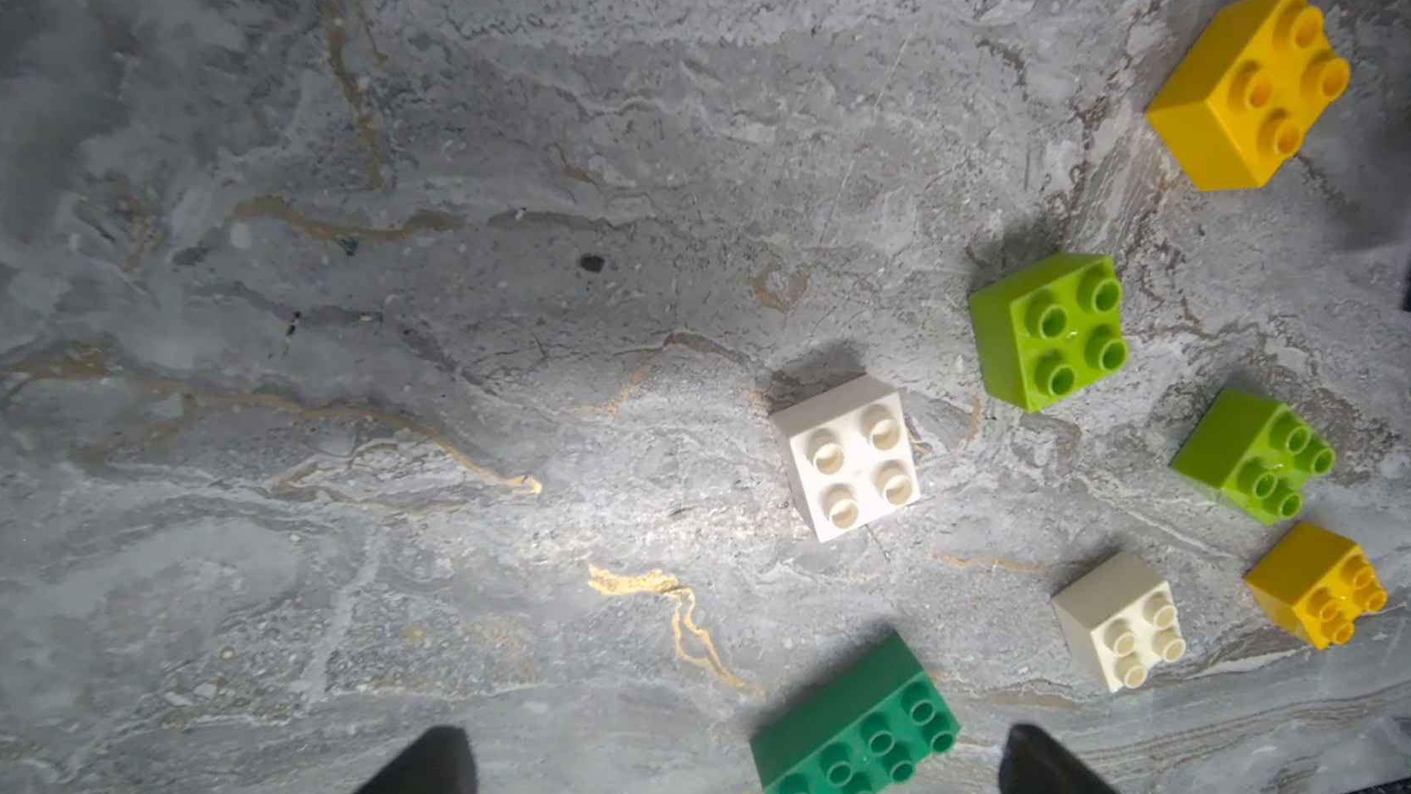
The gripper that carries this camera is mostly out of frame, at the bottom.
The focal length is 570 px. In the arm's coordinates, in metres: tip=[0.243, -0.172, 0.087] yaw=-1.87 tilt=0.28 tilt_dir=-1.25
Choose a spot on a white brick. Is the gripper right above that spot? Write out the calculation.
White brick: at (842, 434)
Going straight down, the gripper lands at: (678, 543)
Error right in the image ≈ 0.042 m
Error up in the image ≈ 0.034 m
Image right, in the arm's axes = (cos(yaw), sin(yaw)) = (cos(-1.87), sin(-1.87)) = (-0.295, -0.956)
Image up, in the arm's axes = (-sin(yaw), cos(yaw)) = (0.956, -0.295)
Move = error right × image right + error up × image up = 0.042 × (-0.295, -0.956) + 0.034 × (0.956, -0.295) = (0.020, -0.050) m
New position = tip + move = (0.243, -0.172) + (0.020, -0.050) = (0.263, -0.222) m
Length of the move = √(0.020² + (-0.050)²) = 0.054 m
Lined up (within 0.02 m)? 0.054 ≥ 0.02, so no
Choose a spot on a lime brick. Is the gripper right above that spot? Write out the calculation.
Lime brick: at (1049, 336)
Going straight down, the gripper lands at: (678, 543)
Error right in the image ≈ 0.097 m
Error up in the image ≈ 0.057 m
Image right, in the arm's axes = (cos(yaw), sin(yaw)) = (cos(-1.87), sin(-1.87)) = (-0.295, -0.956)
Image up, in the arm's axes = (-sin(yaw), cos(yaw)) = (0.956, -0.295)
Move = error right × image right + error up × image up = 0.097 × (-0.295, -0.956) + 0.057 × (0.956, -0.295) = (0.026, -0.110) m
New position = tip + move = (0.243, -0.172) + (0.026, -0.110) = (0.269, -0.282) m
Length of the move = √(0.026² + (-0.110)²) = 0.113 m
Lined up (within 0.02 m)? 0.113 ≥ 0.02, so no
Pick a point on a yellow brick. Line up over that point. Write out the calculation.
Yellow brick: at (1262, 73)
Going straight down, the gripper lands at: (678, 543)
Error right in the image ≈ 0.147 m
Error up in the image ≈ 0.116 m
Image right, in the arm's axes = (cos(yaw), sin(yaw)) = (cos(-1.87), sin(-1.87)) = (-0.295, -0.956)
Image up, in the arm's axes = (-sin(yaw), cos(yaw)) = (0.956, -0.295)
Move = error right × image right + error up × image up = 0.147 × (-0.295, -0.956) + 0.116 × (0.956, -0.295) = (0.068, -0.175) m
New position = tip + move = (0.243, -0.172) + (0.068, -0.175) = (0.311, -0.347) m
Length of the move = √(0.068² + (-0.175)²) = 0.188 m
Lined up before moving (within 0.02 m)? 0.188 ≥ 0.02, so no
